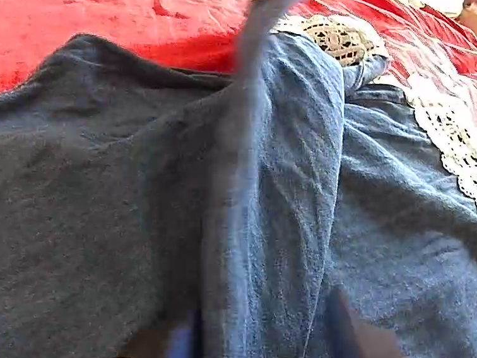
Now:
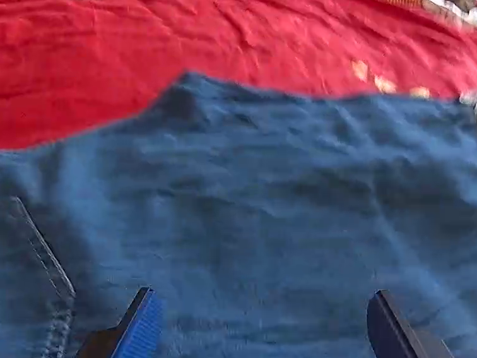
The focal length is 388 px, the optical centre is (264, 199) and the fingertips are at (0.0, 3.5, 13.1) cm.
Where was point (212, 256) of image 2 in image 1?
[107, 270]
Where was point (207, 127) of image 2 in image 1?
[94, 105]
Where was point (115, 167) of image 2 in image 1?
out of view
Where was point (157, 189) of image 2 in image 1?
[23, 190]
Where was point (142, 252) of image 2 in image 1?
[19, 278]
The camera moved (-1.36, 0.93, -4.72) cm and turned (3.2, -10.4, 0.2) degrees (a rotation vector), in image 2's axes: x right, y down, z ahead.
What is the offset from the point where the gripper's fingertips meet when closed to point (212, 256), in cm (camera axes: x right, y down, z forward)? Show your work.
In image 1: (107, 270)
Lens distortion: too large to triangulate
Depth ≈ 16.3 cm
Right of the camera = (x - centre x) × depth / focal length = (212 - 264) × 16.3 / 388 = -2.2 cm
Down from the camera = (y - centre y) × depth / focal length = (256 - 199) × 16.3 / 388 = 2.4 cm
Offset = (right, down, depth) - fingertips = (-2.2, 2.4, 16.3) - (0.0, 3.5, 13.1) = (-2.2, -1.1, 3.2) cm
Would closing now pinch that exact spot? no
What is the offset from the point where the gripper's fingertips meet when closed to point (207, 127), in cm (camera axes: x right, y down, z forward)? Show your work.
In image 1: (94, 105)
Lens distortion: too large to triangulate
Depth ≈ 21.4 cm
Right of the camera = (x - centre x) × depth / focal length = (207 - 264) × 21.4 / 388 = -3.1 cm
Down from the camera = (y - centre y) × depth / focal length = (127 - 199) × 21.4 / 388 = -4.0 cm
Offset = (right, down, depth) - fingertips = (-3.1, -4.0, 21.4) - (0.0, 3.5, 13.1) = (-3.1, -7.5, 8.3) cm
Would closing now pinch that exact spot? no
